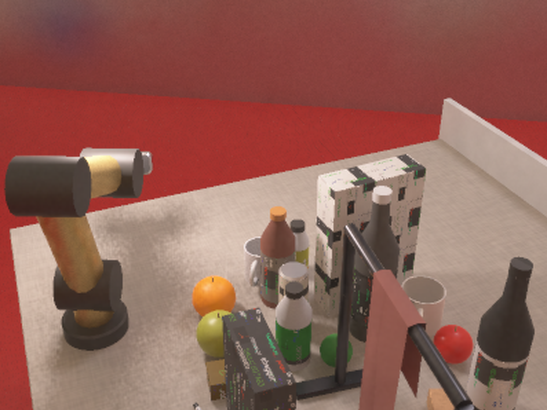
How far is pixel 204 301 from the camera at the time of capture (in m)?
1.25

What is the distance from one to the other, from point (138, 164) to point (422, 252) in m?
0.63

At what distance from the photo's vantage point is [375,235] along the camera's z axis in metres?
1.13

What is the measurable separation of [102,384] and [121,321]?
12.3cm

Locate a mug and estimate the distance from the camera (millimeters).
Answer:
(427, 293), 1290 millimeters

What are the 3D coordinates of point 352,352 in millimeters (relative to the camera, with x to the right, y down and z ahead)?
(134, 252, 1175)

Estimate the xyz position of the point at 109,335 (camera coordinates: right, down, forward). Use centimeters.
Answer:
(-29.1, 23.1, 121.7)

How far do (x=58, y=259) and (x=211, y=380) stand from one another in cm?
31.6

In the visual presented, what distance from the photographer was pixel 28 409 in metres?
2.21

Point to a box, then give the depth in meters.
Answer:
(259,403), 0.867 meters

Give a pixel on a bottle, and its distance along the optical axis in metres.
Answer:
(294, 328), 1.130 metres

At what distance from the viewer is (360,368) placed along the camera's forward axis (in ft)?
3.91

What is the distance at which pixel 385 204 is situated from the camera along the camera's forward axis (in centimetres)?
110.5

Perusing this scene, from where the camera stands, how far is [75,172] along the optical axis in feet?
3.18

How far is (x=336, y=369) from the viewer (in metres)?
1.13

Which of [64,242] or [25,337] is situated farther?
[25,337]

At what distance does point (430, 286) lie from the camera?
4.197 feet

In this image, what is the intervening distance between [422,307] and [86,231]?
1.944 feet
